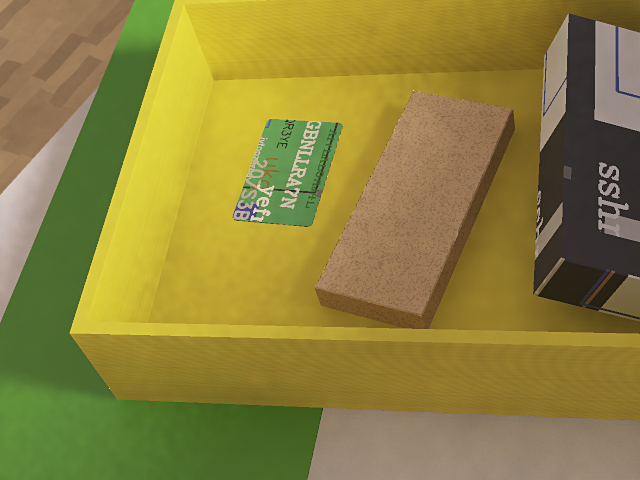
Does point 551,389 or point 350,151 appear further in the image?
point 350,151

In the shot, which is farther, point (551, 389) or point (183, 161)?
point (183, 161)

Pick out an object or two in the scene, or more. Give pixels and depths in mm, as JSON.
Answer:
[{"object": "card", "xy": [288, 172], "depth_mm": 734}]

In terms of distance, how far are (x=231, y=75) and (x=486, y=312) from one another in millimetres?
268

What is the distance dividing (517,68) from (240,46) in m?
0.187

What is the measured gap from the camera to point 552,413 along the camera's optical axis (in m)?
0.597

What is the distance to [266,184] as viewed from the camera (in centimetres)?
73.2

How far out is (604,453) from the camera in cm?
58.4

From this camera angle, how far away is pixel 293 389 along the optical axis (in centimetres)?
61.8

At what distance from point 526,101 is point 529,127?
0.074 feet

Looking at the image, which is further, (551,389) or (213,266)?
(213,266)

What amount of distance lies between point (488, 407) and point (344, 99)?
25.6 cm

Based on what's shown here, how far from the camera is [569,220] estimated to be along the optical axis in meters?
0.583

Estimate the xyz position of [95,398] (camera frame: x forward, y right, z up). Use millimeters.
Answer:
(665, -132, -94)

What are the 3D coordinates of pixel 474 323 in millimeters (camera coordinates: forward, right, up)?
(640, 88, -47)

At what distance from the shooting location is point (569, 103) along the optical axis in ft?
2.060

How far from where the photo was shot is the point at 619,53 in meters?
0.659

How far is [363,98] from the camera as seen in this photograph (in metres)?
0.761
